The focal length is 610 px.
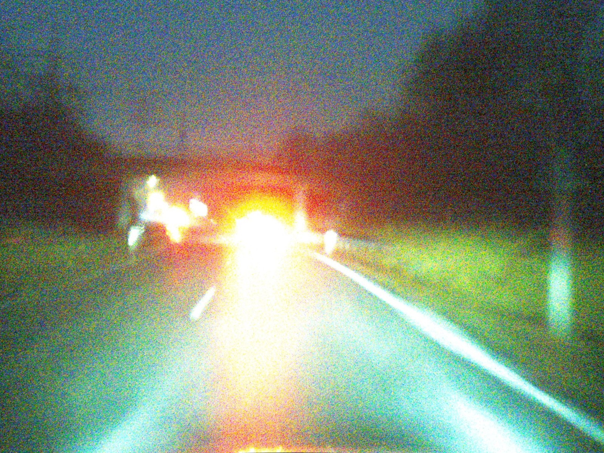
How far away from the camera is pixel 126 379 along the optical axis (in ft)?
19.8

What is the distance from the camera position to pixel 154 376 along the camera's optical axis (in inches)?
240

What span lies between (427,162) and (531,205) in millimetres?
13487

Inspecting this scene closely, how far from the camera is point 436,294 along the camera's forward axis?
13.9 meters

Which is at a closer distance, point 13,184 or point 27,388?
point 27,388

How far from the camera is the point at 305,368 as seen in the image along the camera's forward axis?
21.5 ft

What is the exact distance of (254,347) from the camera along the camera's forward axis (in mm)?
7542

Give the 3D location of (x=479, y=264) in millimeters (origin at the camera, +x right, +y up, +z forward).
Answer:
(5119, -1040, 17734)

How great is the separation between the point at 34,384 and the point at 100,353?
1.39 m

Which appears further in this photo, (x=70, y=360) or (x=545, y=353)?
(x=545, y=353)

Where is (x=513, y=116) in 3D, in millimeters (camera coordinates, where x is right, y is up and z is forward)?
(7216, 3589, 20963)

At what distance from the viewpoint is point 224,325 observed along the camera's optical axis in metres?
9.12

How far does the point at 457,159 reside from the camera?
85.7 ft

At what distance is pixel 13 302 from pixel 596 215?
1407 centimetres

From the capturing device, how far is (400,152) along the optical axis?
35.5 m

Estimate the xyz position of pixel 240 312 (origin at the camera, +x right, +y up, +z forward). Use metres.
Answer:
(-1.05, -1.40, 10.39)

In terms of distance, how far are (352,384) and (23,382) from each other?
3142 millimetres

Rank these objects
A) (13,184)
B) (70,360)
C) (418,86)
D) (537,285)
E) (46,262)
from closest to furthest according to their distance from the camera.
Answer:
(70,360), (537,285), (46,262), (13,184), (418,86)

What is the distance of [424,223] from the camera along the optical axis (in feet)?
99.4

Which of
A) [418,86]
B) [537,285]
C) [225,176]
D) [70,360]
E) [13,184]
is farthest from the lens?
[225,176]

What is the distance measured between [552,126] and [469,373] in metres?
14.4

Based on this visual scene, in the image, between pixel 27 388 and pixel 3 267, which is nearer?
pixel 27 388

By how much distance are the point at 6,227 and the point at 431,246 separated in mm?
16036
